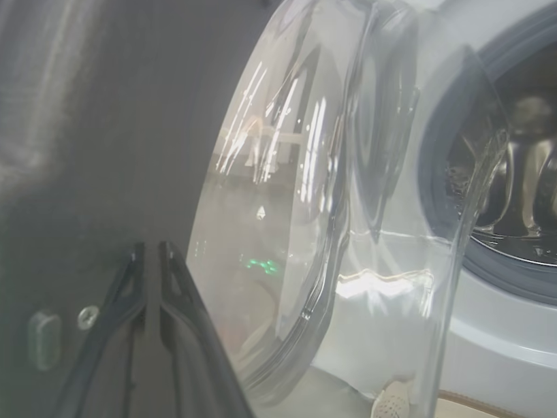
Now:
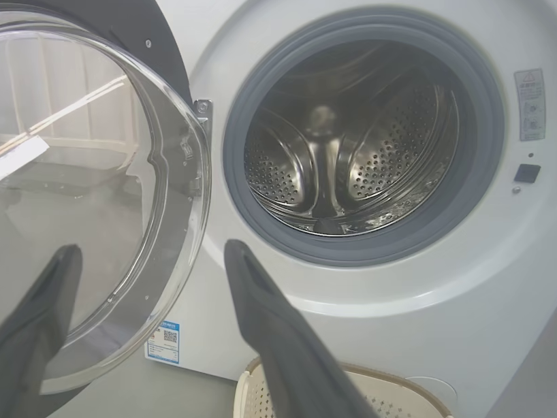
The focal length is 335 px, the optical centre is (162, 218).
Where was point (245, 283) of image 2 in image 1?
on the gripper
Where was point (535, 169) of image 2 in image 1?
out of view
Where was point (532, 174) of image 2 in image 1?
out of view
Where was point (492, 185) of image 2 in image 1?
out of view
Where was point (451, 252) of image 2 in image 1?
out of view
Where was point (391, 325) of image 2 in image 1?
out of view
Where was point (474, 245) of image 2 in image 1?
out of view
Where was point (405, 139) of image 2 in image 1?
out of view
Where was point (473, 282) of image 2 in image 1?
out of view
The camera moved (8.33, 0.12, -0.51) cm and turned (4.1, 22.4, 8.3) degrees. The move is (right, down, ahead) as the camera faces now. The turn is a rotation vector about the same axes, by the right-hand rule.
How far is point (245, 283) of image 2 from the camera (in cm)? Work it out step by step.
In image 1: it moves with the camera, so can't triangulate
Depth ≈ 8.8 cm
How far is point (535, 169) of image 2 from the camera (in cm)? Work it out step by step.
In image 1: out of view, so can't triangulate
Depth ≈ 38.4 cm
